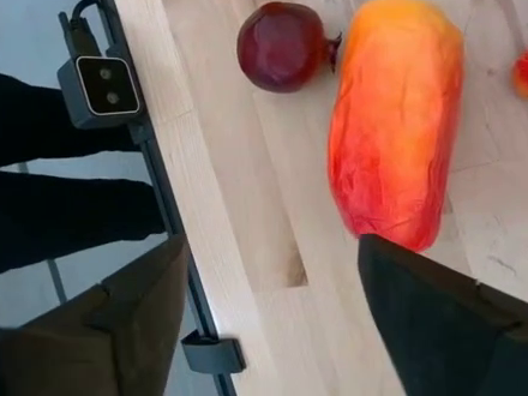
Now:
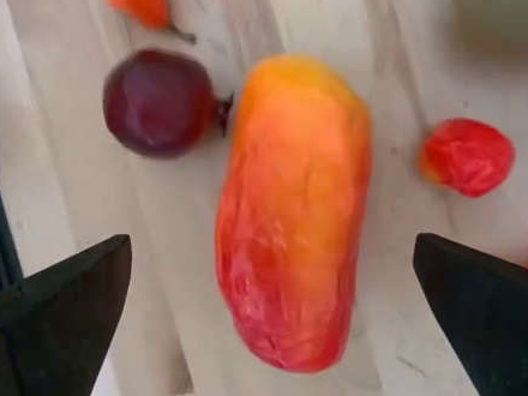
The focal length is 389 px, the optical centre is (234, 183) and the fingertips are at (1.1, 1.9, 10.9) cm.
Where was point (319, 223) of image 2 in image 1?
[413, 129]
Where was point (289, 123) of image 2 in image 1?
[389, 50]
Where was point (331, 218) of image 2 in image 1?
[424, 124]
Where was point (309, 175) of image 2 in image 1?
[405, 91]
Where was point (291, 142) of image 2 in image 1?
[390, 66]
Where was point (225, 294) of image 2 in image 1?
[335, 193]
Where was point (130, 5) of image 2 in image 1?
out of view
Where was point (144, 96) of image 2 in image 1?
[270, 41]
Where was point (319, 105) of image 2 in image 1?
[415, 33]
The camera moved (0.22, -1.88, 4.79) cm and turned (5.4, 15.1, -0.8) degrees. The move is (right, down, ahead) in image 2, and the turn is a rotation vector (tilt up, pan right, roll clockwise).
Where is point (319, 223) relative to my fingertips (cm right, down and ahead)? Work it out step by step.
Same point in image 1: (413, 129)
Lens distortion: small
With the camera's turn undone = (413, 129) rotated by (-5.4, -15.1, 0.8) degrees = (299, 171)
Disparity in y = 171 - 223 = -52 px
Pixels from centre = 171 - 183 = -12 px
Depth = (focal length * move down - pixels from centre * move ahead) / disparity = (389 * (-1.88) - (-12) * 4.79) / (-52) = (-731.32 - (-57.48)) / (-52) = -673.84 / (-52) = 13.0 cm
Right of the camera = (x - centre x) * depth / focal length = (319 - 234) * 13.0 / 389 = 2.8 cm
Down from the camera = (y - centre y) * depth / focal length = (223 - 183) * 13.0 / 389 = 1.3 cm
From the fingertips = (right, down, depth) - fingertips = (2.8, 1.3, 13.0) - (1.1, 1.9, 10.9) = (1.7, -0.6, 2.1) cm
Between the fingers? no
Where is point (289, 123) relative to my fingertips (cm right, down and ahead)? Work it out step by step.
Same point in image 1: (389, 50)
Lens distortion: small
With the camera's turn undone = (389, 50) rotated by (-5.4, -15.1, 0.8) degrees = (278, 98)
Disparity in y = 98 - 123 = -25 px
Pixels from centre = 98 - 183 = -85 px
Depth = (focal length * move down - pixels from centre * move ahead) / disparity = (389 * (-1.88) - (-85) * 4.79) / (-25) = (-731.32 - (-407.15)) / (-25) = -324.17 / (-25) = 13.0 cm
Right of the camera = (x - centre x) * depth / focal length = (289 - 234) * 13.0 / 389 = 1.8 cm
Down from the camera = (y - centre y) * depth / focal length = (123 - 183) * 13.0 / 389 = -2.0 cm
From the fingertips = (right, down, depth) - fingertips = (1.8, -2.0, 13.0) - (1.1, 1.9, 10.9) = (0.7, -3.9, 2.1) cm
Between the fingers? no
